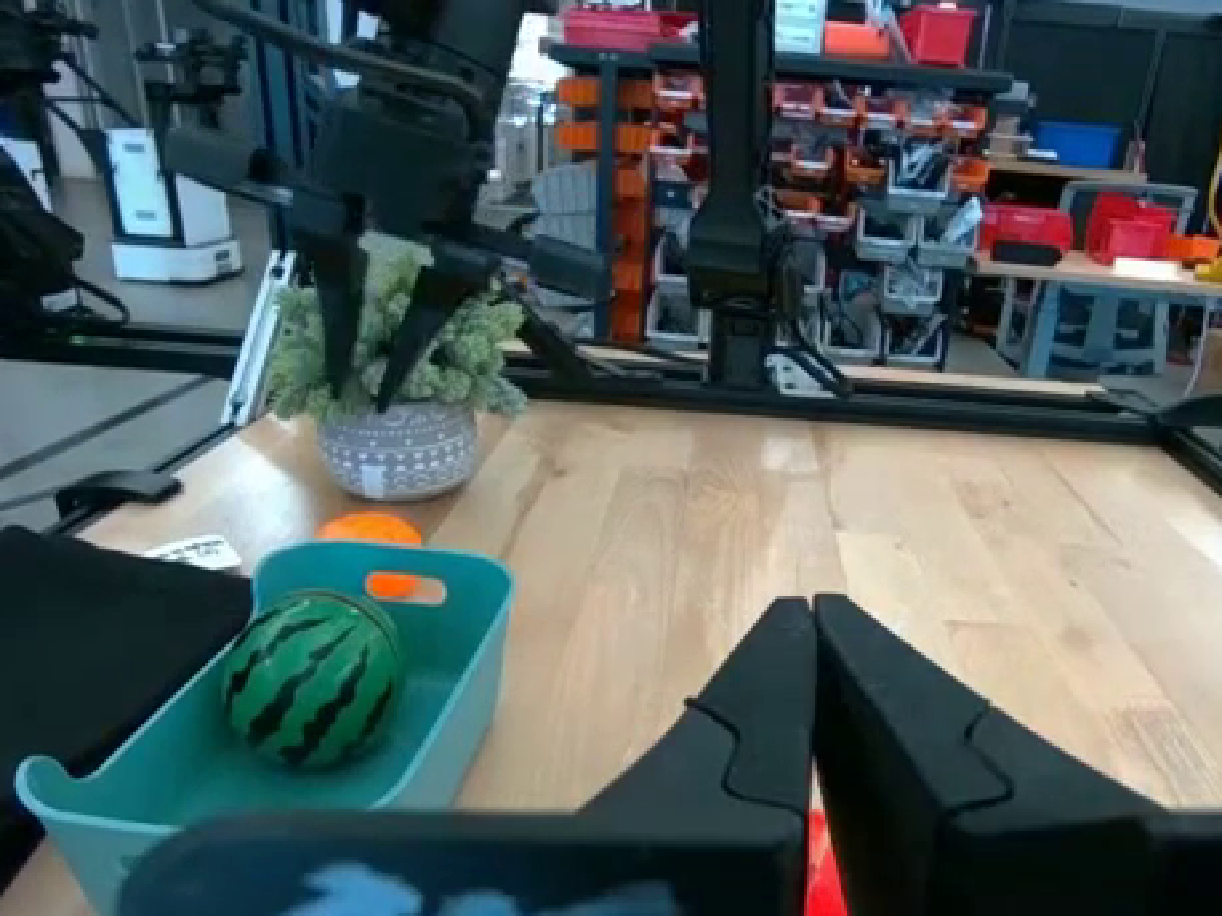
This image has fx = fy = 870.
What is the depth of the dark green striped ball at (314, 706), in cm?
29.2
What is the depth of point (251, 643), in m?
0.288
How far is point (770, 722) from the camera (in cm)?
6.9
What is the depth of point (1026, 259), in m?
2.120
